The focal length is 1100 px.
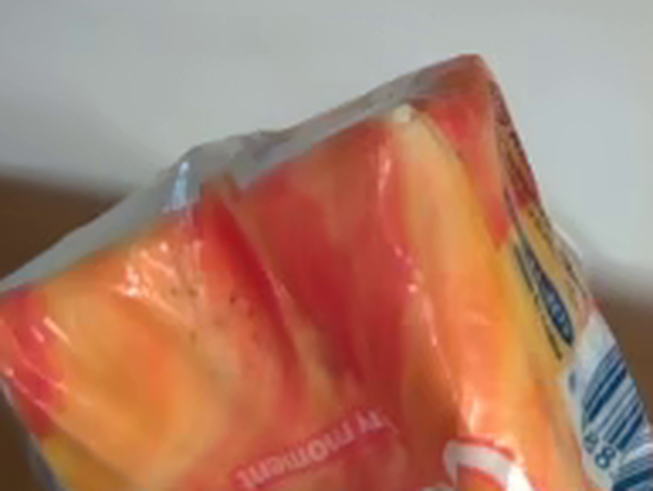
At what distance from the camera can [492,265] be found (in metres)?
0.094

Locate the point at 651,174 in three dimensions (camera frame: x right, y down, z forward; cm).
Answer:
(20.4, -4.5, 67.0)

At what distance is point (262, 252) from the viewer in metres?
0.103

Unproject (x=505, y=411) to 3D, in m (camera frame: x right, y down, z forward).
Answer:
(0.015, 0.013, 0.088)

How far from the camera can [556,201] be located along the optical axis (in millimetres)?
689

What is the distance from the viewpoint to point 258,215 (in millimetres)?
103

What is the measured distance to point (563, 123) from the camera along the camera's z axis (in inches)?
25.00

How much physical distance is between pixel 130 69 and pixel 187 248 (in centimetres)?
51.8

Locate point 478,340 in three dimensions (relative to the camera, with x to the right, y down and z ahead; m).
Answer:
(0.013, 0.008, 0.090)

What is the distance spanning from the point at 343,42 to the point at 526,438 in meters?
0.516

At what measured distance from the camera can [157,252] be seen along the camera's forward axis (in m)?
0.106

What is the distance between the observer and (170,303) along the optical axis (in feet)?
0.347

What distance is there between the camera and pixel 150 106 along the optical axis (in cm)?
62.8

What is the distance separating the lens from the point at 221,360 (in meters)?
0.104
